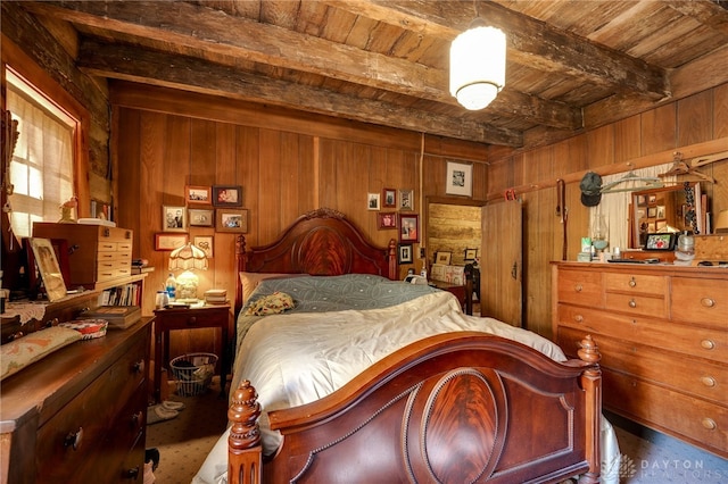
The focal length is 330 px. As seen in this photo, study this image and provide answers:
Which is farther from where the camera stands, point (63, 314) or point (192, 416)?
point (192, 416)

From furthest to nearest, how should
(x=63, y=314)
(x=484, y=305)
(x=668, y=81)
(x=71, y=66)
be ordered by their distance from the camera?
(x=484, y=305) > (x=668, y=81) > (x=71, y=66) > (x=63, y=314)

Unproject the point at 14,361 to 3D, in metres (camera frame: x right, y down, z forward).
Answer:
(-0.90, 0.31, 0.86)

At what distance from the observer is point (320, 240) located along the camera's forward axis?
341cm

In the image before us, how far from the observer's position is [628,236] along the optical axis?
9.50 ft

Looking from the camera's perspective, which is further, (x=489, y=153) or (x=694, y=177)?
(x=489, y=153)

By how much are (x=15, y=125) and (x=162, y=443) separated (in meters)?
1.89

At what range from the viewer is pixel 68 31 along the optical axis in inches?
86.7

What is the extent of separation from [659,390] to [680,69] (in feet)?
7.91

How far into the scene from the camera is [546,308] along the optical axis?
3.70 meters

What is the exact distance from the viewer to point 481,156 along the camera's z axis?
444cm

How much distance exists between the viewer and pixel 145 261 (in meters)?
2.62

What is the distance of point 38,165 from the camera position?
73.7 inches

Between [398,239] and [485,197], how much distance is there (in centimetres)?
147

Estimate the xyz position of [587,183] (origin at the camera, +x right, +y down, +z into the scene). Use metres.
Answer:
(2.13, -0.56, 3.18)

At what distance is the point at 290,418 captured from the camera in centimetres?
103

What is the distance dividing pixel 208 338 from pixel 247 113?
2201 mm

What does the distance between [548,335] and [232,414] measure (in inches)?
142

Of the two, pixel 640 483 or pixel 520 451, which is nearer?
pixel 520 451

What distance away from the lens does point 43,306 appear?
117 centimetres

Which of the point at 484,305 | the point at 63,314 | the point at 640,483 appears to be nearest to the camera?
the point at 63,314

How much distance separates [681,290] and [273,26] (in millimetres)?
3012

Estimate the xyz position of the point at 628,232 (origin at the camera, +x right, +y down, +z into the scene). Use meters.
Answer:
(2.30, -0.08, 2.90)
